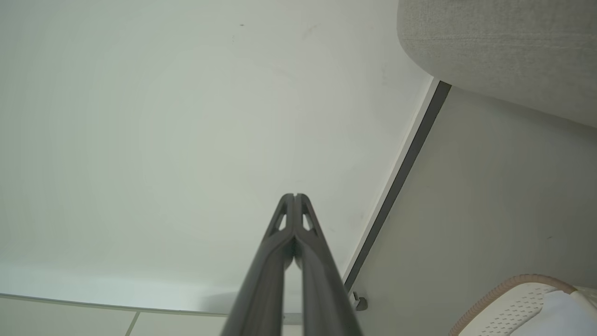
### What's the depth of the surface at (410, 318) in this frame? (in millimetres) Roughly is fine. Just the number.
702

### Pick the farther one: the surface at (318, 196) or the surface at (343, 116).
surface at (318, 196)

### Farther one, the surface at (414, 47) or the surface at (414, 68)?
surface at (414, 68)

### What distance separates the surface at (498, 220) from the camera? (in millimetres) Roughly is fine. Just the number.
479

